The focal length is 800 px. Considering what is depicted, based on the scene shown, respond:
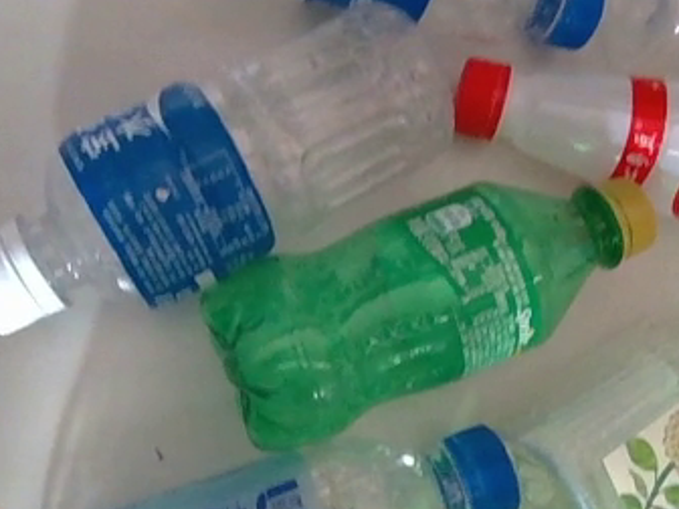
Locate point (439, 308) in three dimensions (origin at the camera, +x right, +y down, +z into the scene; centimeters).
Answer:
(3.1, 1.6, 24.3)

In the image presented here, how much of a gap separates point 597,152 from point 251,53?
5.38 inches

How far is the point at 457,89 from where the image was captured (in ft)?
1.010

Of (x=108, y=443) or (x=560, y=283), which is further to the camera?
(x=108, y=443)

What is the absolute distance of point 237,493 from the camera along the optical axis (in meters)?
0.233

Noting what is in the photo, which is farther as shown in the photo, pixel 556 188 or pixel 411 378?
pixel 556 188

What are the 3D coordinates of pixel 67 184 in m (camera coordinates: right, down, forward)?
(-0.078, -0.020, 0.234)

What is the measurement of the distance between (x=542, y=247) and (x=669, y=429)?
0.230 ft

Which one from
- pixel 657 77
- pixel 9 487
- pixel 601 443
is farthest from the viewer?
pixel 657 77

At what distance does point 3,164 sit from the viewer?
28.9 centimetres

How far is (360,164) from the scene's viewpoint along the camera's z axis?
256 millimetres

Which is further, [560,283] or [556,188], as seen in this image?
[556,188]

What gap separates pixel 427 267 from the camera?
0.244m

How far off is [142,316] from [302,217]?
0.073 m

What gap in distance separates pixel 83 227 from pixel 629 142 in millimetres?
188

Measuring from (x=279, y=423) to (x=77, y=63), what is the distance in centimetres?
15.5

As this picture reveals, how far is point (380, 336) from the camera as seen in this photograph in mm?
244

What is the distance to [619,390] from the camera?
249mm

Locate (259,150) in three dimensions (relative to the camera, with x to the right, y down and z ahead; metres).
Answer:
(-0.024, -0.032, 0.244)

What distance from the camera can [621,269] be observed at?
0.316 metres

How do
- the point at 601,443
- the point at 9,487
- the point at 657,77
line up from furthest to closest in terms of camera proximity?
the point at 657,77, the point at 9,487, the point at 601,443

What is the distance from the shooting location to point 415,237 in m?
0.249

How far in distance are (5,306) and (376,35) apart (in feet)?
0.464
